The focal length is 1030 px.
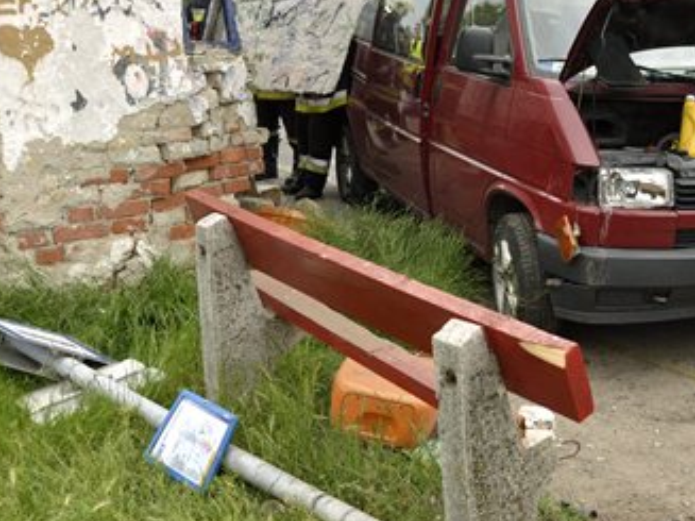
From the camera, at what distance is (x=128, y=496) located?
3.33 m

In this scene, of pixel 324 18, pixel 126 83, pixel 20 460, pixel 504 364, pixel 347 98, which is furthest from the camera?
pixel 347 98

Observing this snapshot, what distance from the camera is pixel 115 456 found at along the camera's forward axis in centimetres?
355

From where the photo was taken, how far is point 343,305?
3.31 metres

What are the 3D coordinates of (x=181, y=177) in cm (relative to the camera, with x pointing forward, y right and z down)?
(546, -86, -44)

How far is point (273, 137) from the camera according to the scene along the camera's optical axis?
852 cm

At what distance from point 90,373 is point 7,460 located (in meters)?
0.57

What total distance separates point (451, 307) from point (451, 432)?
331 mm

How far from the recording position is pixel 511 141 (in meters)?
5.02

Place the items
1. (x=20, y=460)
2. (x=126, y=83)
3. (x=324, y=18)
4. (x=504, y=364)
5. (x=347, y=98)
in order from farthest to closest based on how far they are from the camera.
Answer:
1. (x=347, y=98)
2. (x=324, y=18)
3. (x=126, y=83)
4. (x=20, y=460)
5. (x=504, y=364)

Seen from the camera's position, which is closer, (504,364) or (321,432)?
(504,364)

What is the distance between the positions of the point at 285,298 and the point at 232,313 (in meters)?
0.21

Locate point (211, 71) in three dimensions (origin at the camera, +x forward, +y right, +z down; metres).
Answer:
(5.53, -0.72, -1.01)

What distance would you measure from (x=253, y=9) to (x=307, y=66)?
2.35 ft

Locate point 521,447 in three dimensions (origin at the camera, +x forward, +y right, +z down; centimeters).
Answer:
(288, 49, 52)

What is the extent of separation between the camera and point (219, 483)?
11.0 feet

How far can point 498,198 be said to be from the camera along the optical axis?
17.3 ft

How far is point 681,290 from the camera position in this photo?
15.0 ft

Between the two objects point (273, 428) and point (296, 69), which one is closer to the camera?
point (273, 428)

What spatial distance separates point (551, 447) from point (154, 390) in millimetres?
1646

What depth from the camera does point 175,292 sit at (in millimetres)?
5058

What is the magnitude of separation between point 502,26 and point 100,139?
213 centimetres
